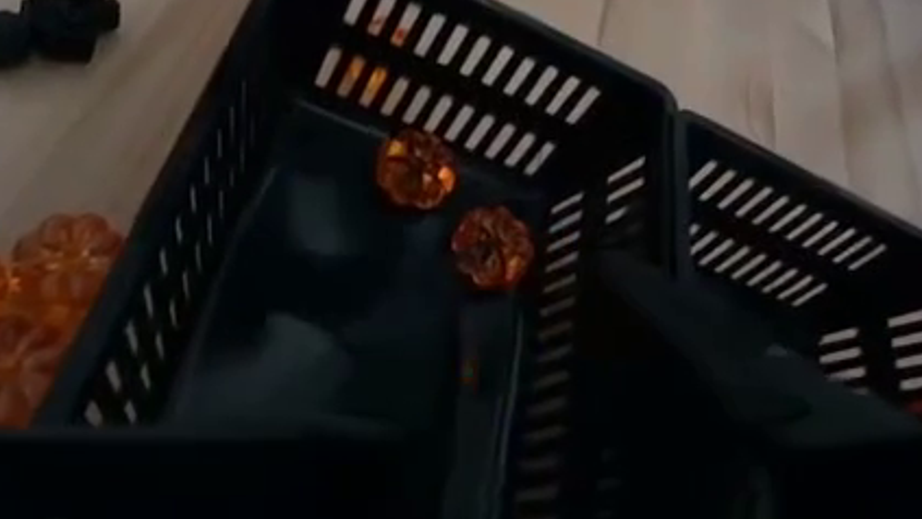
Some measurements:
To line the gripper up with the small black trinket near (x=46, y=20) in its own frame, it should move 0.12 meters left and 0.03 meters up.
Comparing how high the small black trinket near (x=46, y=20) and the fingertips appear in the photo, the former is higher.
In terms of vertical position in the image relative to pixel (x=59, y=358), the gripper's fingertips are further up.
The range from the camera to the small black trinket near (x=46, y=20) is 0.18 meters.
